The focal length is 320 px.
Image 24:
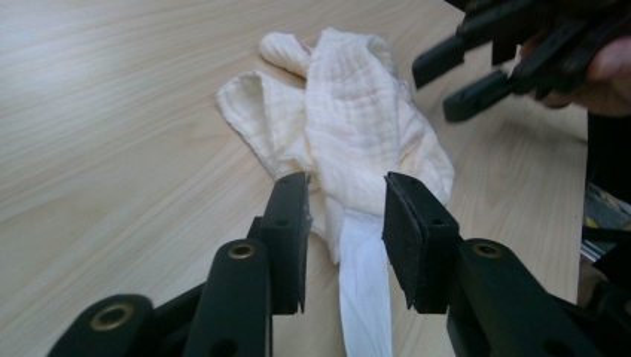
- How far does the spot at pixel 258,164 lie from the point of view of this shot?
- About 19.8 cm
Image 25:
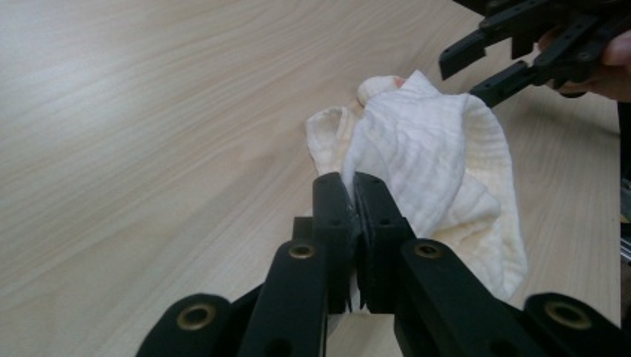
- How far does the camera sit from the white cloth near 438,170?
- About 15.5 cm
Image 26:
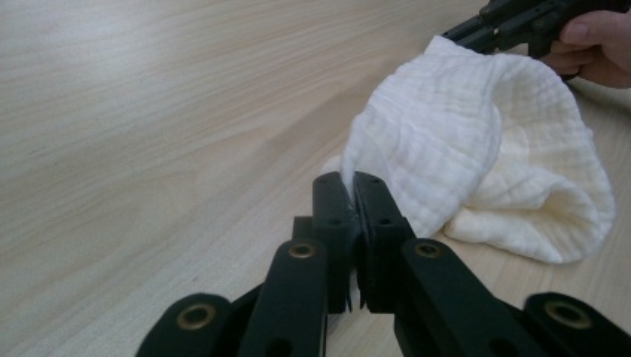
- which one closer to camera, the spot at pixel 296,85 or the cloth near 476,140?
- The cloth near 476,140
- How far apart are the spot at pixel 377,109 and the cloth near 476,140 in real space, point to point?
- About 5.1 cm
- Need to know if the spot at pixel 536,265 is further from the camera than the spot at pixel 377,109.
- Yes
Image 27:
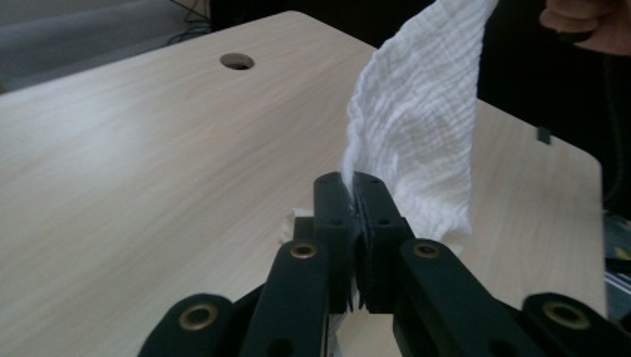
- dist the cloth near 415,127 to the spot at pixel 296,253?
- About 11.7 cm
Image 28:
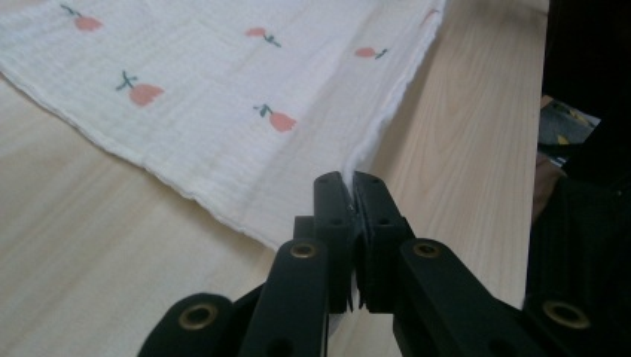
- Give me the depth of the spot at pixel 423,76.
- About 26.0 cm
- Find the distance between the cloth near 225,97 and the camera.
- About 19.9 cm
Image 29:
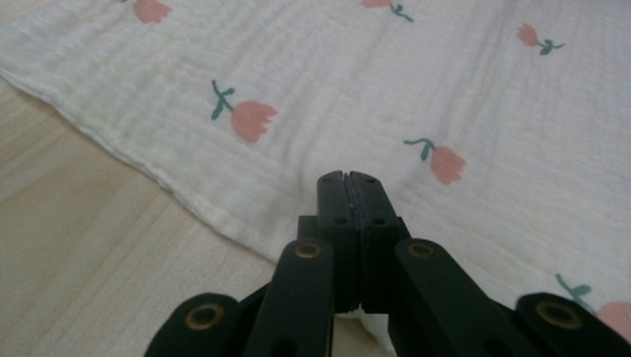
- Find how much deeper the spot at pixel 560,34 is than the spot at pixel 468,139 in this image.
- About 3.9 cm
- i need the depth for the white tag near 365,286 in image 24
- About 15.8 cm
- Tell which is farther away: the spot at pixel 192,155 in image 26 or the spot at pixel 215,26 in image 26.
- The spot at pixel 215,26 in image 26
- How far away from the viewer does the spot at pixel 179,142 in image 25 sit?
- About 20.8 cm
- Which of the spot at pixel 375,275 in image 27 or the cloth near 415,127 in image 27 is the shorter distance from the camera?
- The spot at pixel 375,275 in image 27
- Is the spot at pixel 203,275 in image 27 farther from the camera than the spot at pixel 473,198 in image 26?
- Yes
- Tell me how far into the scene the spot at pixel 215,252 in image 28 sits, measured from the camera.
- About 14.9 cm
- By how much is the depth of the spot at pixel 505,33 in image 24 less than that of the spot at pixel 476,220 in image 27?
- 12.3 cm
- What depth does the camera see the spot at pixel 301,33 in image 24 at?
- About 30.2 cm
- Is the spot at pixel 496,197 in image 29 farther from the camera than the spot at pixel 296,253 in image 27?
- Yes
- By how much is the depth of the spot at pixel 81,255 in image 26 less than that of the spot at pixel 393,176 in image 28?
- 7.2 cm
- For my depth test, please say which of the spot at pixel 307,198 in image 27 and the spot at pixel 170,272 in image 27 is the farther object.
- The spot at pixel 307,198 in image 27
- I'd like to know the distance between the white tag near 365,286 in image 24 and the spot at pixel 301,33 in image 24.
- About 24.1 cm
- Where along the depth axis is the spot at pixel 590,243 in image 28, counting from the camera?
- About 26.4 cm
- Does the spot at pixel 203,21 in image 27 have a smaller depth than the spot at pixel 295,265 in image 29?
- No
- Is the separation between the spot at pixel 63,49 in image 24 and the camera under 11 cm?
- No
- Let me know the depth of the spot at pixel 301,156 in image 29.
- About 12.2 cm
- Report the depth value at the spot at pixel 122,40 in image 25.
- About 25.7 cm
